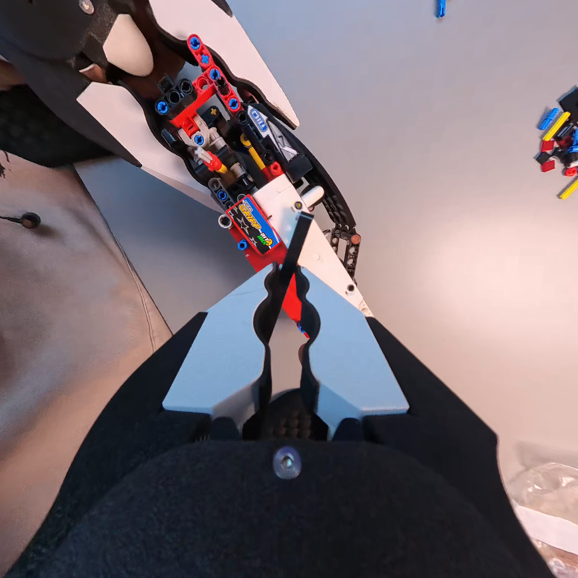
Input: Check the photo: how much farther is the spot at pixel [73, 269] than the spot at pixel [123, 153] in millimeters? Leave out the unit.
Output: 82
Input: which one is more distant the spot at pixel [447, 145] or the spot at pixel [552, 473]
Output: spot at pixel [552, 473]
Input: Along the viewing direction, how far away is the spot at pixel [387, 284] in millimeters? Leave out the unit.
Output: 272
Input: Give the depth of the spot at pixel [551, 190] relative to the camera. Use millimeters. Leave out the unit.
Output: 232
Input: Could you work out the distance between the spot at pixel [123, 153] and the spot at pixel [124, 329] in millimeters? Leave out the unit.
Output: 177
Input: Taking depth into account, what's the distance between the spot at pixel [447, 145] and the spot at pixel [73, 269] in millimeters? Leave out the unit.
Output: 366
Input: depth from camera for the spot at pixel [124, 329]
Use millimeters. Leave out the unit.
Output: 255
